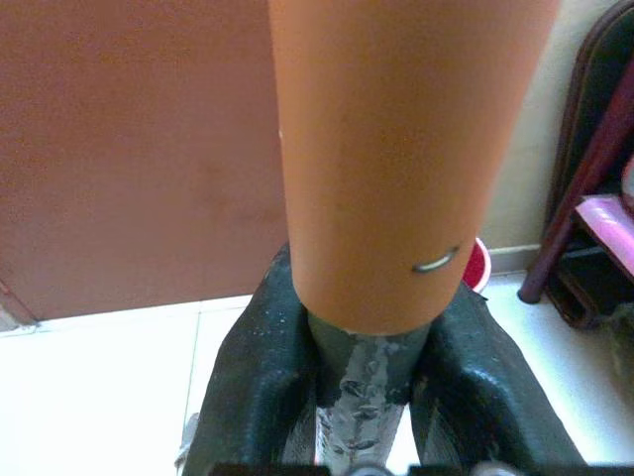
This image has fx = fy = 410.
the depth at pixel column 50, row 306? 98 centimetres.
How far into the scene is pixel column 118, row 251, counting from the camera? 89 centimetres.
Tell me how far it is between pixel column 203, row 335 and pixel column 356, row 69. 98 centimetres.
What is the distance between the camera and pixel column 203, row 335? 95 centimetres.
